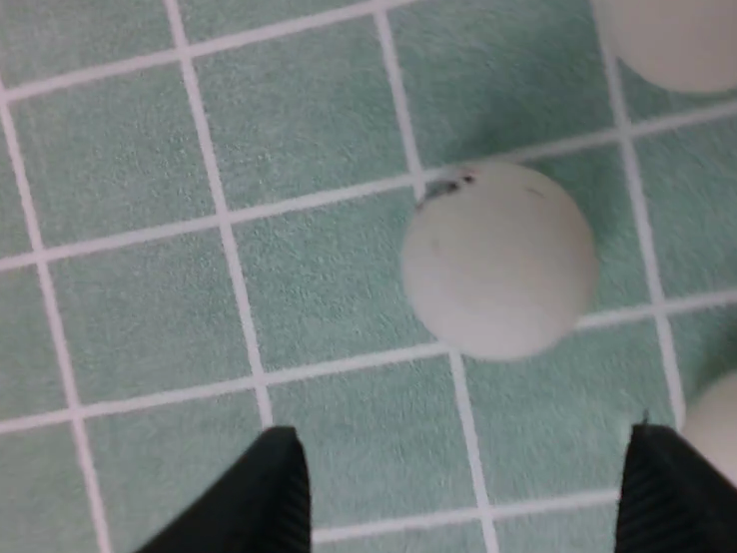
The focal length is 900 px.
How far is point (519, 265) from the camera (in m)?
0.178
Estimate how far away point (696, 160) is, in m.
0.198
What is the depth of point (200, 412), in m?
0.220
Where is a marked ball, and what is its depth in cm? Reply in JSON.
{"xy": [498, 261], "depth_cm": 17.8}
